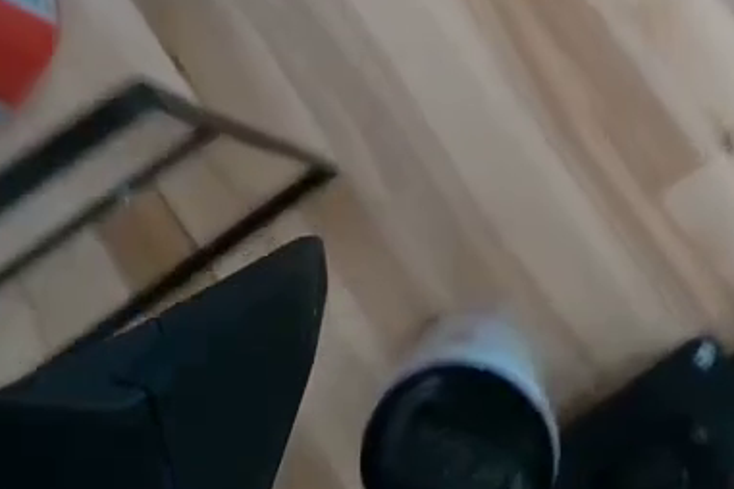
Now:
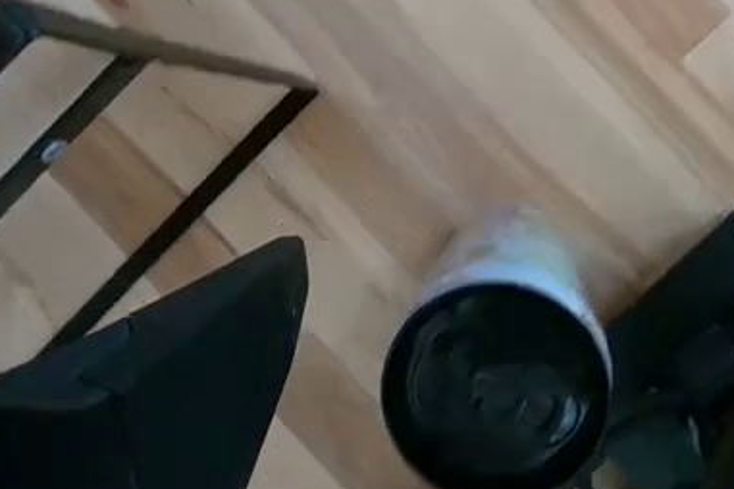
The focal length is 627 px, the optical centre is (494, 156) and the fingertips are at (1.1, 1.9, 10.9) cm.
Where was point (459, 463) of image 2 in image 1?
out of view
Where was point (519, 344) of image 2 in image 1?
[482, 419]
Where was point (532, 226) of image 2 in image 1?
[507, 323]
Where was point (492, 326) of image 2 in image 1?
[462, 401]
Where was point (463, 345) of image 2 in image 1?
[436, 414]
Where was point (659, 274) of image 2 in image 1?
[615, 388]
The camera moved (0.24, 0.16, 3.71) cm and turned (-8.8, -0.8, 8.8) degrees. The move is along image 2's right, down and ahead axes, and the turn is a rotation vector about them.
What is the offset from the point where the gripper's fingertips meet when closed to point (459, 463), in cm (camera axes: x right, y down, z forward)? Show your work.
Same point in image 1: out of view, so can't triangulate
Estimated depth ~ 14.8 cm
Right of the camera = (x - centre x) * depth / focal length = (459 - 494) * 14.8 / 627 = -0.8 cm
Down from the camera = (y - centre y) * depth / focal length = (463 - 156) * 14.8 / 627 = 7.2 cm
From the fingertips = (right, down, depth) - fingertips = (-0.8, 7.2, 14.8) - (1.1, 1.9, 10.9) = (-1.9, 5.3, 3.9) cm
Would the fingertips close on that exact spot? no
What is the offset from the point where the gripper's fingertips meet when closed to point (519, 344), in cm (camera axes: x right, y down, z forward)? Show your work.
Same point in image 1: (482, 419)
Lens distortion: small
With the camera's turn undone = (482, 419) rotated by (8.8, 0.8, -8.8) degrees = (522, 310)
Disparity in y = 310 - 344 = -34 px
Pixels from centre = 310 - 156 = 154 px
Depth = (focal length * move down - pixels from centre * move ahead) / disparity = (627 * 0.16 - 154 * 3.71) / (-34) = (100.32 - 571.34) / (-34) = -471.02 / (-34) = 13.9 cm
Right of the camera = (x - centre x) * depth / focal length = (519 - 494) * 13.9 / 627 = 0.6 cm
Down from the camera = (y - centre y) * depth / focal length = (344 - 156) * 13.9 / 627 = 4.2 cm
From the fingertips = (right, down, depth) - fingertips = (0.6, 4.2, 13.9) - (1.1, 1.9, 10.9) = (-0.5, 2.3, 3.0) cm
Would the fingertips close on that exact spot? no
